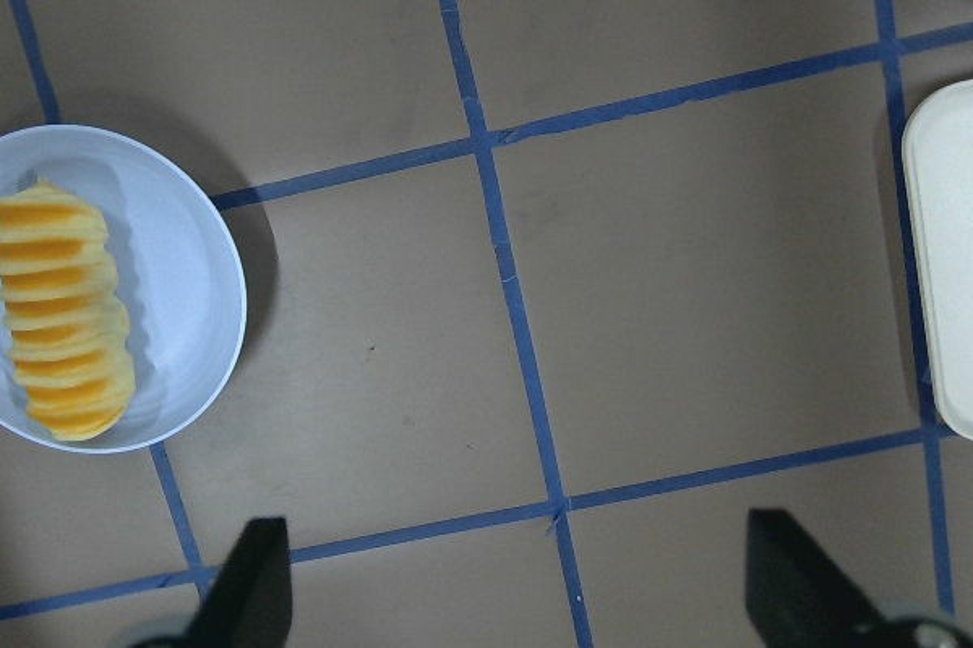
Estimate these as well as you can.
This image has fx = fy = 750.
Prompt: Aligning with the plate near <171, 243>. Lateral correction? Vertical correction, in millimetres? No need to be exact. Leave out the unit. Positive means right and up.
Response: (-188, +34)

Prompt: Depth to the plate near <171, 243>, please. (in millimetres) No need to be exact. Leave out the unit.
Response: 460

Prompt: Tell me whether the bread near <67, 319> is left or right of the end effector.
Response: left

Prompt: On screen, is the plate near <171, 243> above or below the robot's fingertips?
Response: above

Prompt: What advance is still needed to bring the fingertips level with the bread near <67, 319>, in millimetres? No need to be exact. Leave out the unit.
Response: 269

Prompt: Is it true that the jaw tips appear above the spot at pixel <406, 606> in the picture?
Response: yes

